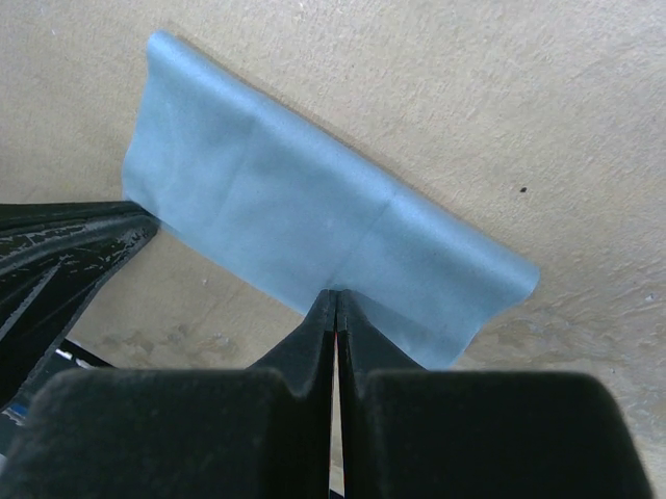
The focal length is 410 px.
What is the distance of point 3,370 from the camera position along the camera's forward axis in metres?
0.127

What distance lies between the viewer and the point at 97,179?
0.518ft

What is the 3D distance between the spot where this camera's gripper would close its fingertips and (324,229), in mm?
26

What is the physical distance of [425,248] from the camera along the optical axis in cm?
13.3

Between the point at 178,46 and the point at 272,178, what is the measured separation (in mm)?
50

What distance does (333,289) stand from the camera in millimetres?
151

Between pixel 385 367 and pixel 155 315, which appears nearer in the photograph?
pixel 385 367

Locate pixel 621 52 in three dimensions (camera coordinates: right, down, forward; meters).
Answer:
(0.072, -0.052, 0.103)

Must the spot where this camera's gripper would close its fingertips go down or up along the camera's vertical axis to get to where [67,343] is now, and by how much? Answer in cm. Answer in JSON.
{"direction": "down", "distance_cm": 2.9}

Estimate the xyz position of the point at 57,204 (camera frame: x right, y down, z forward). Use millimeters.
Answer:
(-91, -16, 130)

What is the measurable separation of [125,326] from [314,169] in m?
0.125

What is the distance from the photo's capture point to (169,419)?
3.2cm

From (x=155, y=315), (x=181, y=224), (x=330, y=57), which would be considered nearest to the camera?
(x=330, y=57)

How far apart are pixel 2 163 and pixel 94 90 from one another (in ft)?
0.200

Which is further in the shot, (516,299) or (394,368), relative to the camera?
(516,299)

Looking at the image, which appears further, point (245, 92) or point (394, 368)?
point (245, 92)

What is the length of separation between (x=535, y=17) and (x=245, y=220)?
107mm

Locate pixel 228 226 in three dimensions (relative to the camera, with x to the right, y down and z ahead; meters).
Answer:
(-0.041, -0.011, 0.151)

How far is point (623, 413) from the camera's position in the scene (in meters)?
0.145

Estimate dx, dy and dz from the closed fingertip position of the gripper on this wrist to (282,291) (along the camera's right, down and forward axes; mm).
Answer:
(-21, -2, 8)

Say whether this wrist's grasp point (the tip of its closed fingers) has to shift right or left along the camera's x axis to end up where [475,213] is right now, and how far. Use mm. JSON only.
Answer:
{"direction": "right", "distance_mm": 44}

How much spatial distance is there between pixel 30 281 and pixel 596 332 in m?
0.179

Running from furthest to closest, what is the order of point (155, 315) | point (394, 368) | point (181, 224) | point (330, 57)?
point (155, 315) → point (181, 224) → point (330, 57) → point (394, 368)

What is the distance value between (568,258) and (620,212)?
0.019 m

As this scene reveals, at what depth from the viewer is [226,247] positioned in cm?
15.6

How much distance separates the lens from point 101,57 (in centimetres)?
13.7

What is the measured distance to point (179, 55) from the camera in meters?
0.127
